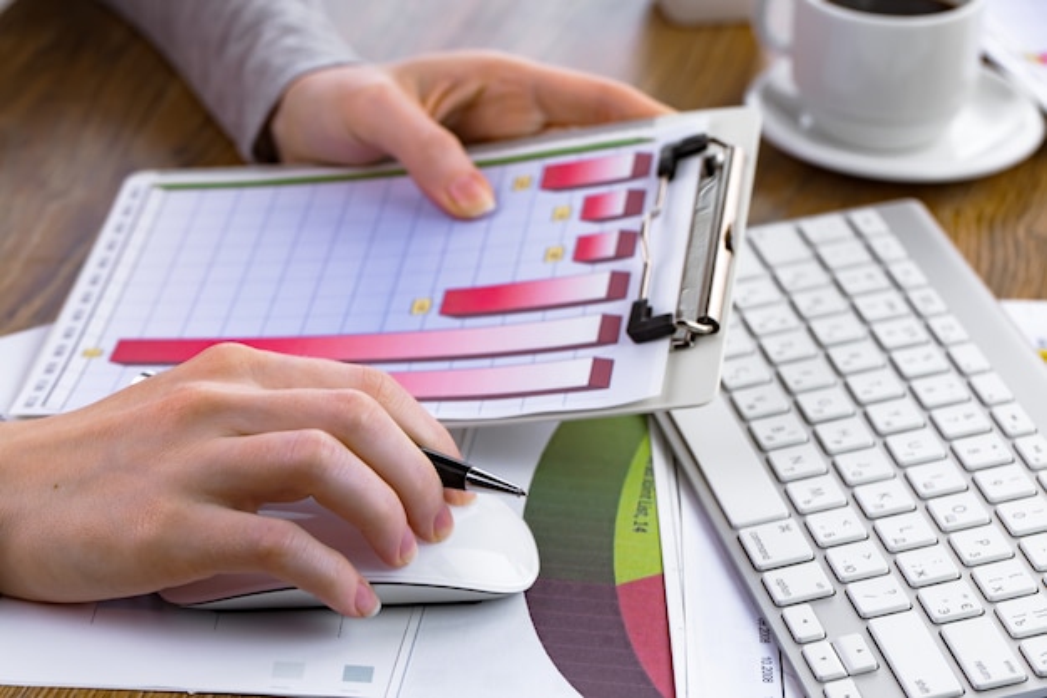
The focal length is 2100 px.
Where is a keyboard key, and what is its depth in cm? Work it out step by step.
Pixel: (984, 653)
Opposite edges: (950, 625), (1021, 682)
Apparent size = sqrt((1021 - 950)^2 + (682 - 625)^2) = 91 px
True size ≈ 2.6 cm
Depth = focal length * true size / apparent size = 2100 * 2.6 / 91 = 60.0 cm
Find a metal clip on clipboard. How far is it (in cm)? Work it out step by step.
Pixel: (699, 245)
Opposite edges: (673, 347), (715, 139)
Apparent size = sqrt((715 - 673)^2 + (347 - 139)^2) = 212 px
True size ≈ 7.2 cm
Depth = focal length * true size / apparent size = 2100 * 7.2 / 212 = 71.3 cm
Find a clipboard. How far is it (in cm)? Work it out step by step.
Pixel: (434, 278)
Opposite edges: (62, 308), (735, 248)
Apparent size = sqrt((735 - 62)^2 + (308 - 248)^2) = 676 px
True size ≈ 24.0 cm
Depth = focal length * true size / apparent size = 2100 * 24.0 / 676 = 74.6 cm
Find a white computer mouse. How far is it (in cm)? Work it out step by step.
Pixel: (422, 581)
Opposite edges: (161, 591), (536, 548)
Apparent size = sqrt((536 - 161)^2 + (591 - 548)^2) = 377 px
True size ≈ 11.5 cm
Depth = focal length * true size / apparent size = 2100 * 11.5 / 377 = 64.1 cm
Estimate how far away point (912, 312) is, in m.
0.745
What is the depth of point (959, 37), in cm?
82.0
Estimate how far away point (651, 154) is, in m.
0.770
